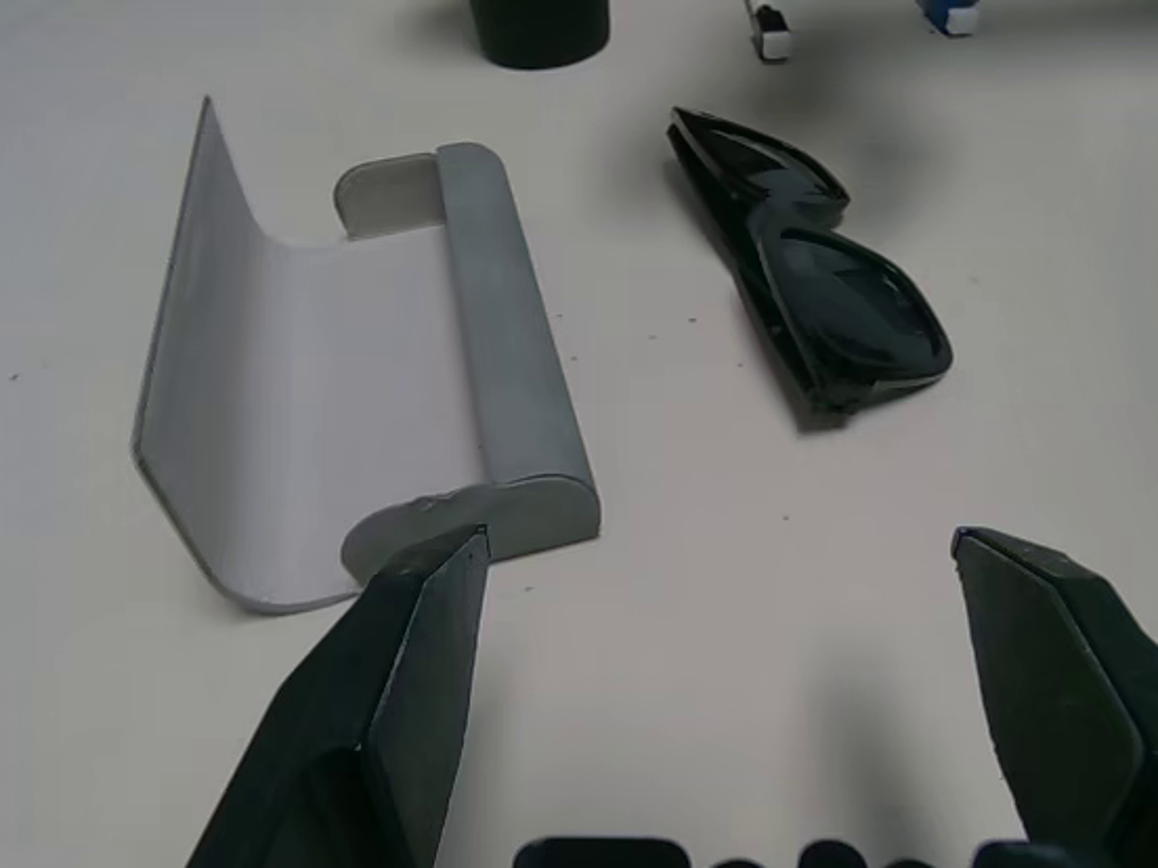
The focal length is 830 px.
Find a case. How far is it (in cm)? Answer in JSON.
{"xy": [349, 378], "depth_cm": 23.4}
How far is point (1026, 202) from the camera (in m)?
0.268
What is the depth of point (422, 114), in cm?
34.3
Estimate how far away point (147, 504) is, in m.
0.210
